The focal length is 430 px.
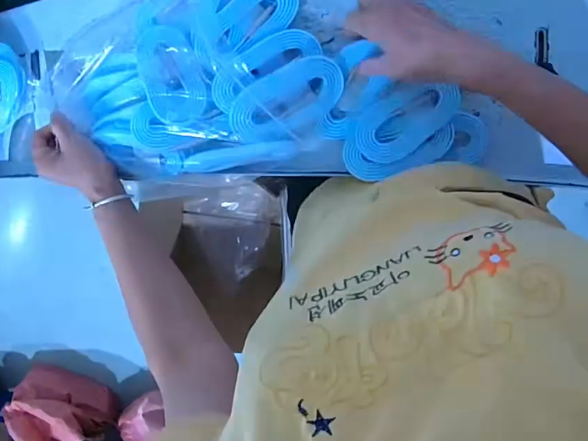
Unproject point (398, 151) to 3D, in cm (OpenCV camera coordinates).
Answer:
(10.7, -7.0, 43.1)

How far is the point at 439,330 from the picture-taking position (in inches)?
7.80

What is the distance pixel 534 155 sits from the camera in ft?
1.416

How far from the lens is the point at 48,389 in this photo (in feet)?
5.793

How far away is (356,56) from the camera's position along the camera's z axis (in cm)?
41.1

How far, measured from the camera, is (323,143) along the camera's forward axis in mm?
437

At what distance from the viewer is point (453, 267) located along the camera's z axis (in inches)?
8.28

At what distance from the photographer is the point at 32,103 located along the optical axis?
1.539ft

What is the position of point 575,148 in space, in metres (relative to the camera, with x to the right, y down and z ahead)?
(0.245, -0.062, 0.314)

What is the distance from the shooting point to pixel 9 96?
1.448ft

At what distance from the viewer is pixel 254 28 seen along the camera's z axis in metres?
0.397
